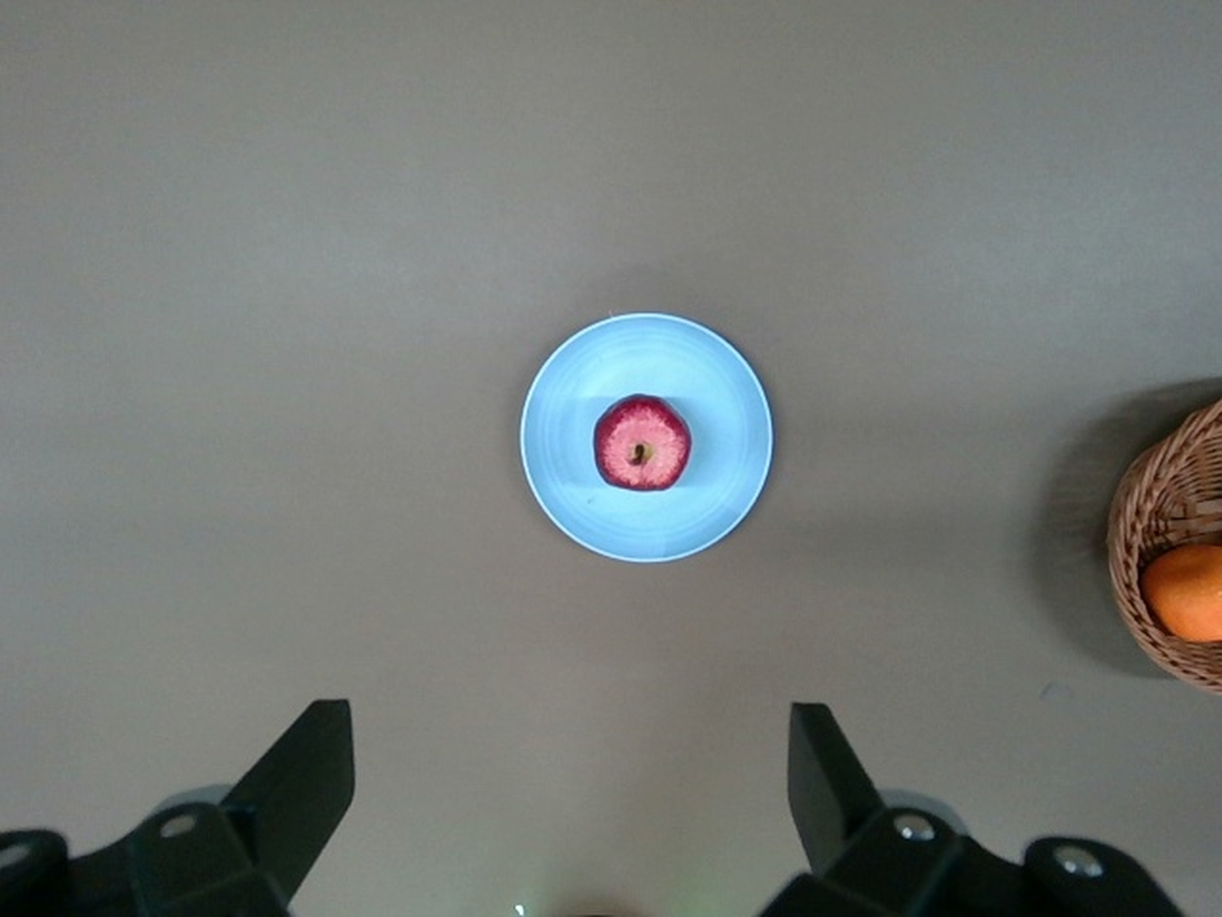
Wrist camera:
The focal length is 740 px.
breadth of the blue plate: 20cm.
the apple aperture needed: 7cm.
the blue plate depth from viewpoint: 59cm.
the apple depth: 53cm.
